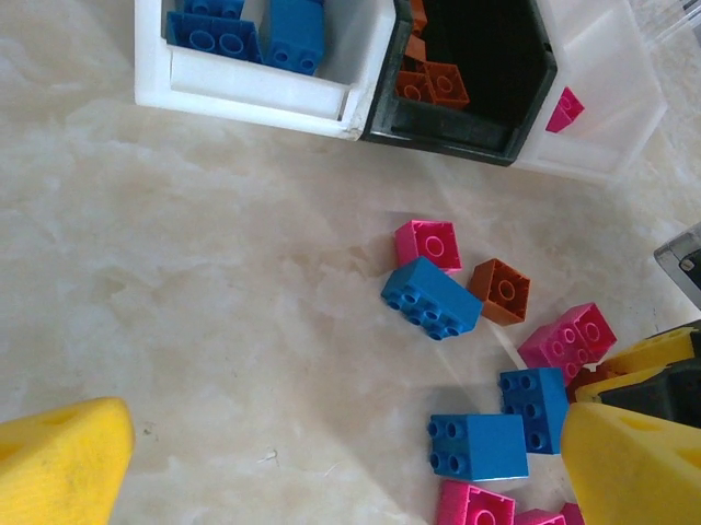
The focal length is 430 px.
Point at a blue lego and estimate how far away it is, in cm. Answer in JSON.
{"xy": [533, 394], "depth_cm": 25.1}
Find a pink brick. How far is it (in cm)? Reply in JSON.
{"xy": [432, 240], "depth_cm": 26.2}
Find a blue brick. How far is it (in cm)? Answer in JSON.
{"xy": [434, 303], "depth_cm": 23.6}
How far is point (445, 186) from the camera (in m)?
0.31
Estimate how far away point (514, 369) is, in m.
0.28
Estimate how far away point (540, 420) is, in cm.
24.4
